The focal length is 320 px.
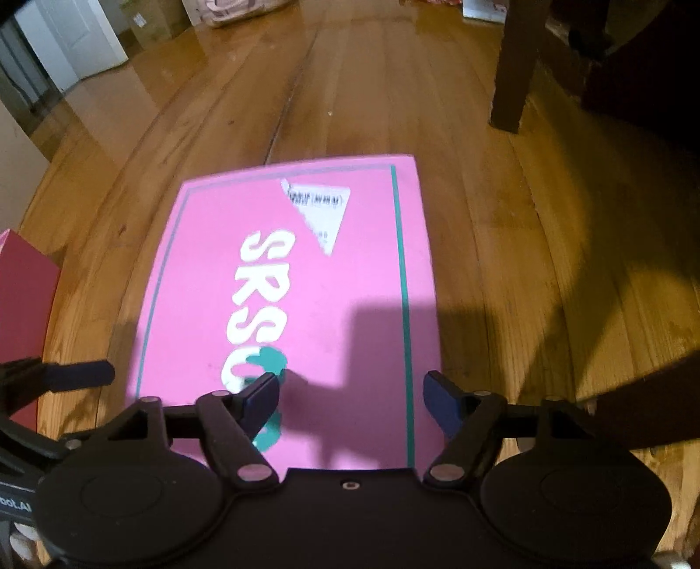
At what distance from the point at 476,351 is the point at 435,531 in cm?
17.4

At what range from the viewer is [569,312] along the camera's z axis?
0.667ft

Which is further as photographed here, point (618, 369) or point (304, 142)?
point (304, 142)

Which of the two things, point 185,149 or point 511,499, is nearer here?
point 511,499

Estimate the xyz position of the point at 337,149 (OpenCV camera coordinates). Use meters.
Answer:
(-0.013, -0.155, 0.304)

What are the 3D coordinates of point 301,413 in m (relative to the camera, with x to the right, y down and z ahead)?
(-0.024, 0.054, 0.155)

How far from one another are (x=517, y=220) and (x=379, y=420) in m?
0.20

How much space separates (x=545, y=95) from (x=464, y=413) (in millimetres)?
455

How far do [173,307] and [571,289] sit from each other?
0.933 ft

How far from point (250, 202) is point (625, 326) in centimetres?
30.1

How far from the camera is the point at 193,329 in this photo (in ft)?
0.60

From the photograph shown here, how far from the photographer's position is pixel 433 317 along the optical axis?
0.547ft

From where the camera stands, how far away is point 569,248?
0.735 ft

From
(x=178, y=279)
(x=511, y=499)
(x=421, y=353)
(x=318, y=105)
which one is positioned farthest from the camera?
(x=318, y=105)

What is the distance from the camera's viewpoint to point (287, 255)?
0.641ft

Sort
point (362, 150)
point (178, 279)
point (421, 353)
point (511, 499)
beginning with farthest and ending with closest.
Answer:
point (362, 150) → point (178, 279) → point (421, 353) → point (511, 499)

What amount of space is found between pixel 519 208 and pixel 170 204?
0.35 meters

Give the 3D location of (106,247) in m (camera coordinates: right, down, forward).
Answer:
(-0.285, -0.067, 0.302)

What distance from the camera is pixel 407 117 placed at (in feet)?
1.04

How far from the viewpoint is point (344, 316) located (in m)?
0.17

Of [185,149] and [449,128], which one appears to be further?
[185,149]

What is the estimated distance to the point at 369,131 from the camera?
12.28 inches

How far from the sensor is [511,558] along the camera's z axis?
0.04 meters
